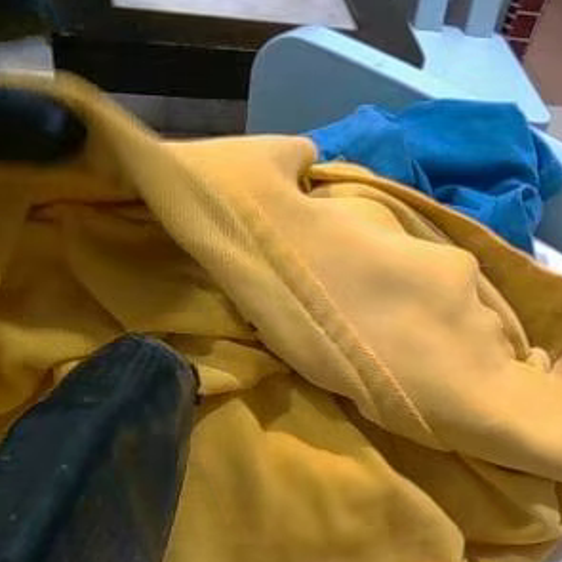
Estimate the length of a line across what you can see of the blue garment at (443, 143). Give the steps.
True span ≈ 11.3 cm
Endpoints: (361, 106), (554, 194)
Span in pixels = √((554 - 361)² + (194 - 106)²) = 212 px
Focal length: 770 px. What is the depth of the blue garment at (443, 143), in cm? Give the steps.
Depth = focal length · true span / span in pixels = 770 · 11.3 / 212 = 41.0 cm
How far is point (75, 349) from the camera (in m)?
0.20
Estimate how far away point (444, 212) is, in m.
0.29
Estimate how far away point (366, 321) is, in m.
0.23
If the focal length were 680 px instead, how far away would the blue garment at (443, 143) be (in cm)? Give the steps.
Depth = focal length · true span / span in pixels = 680 · 11.3 / 212 = 36.2 cm
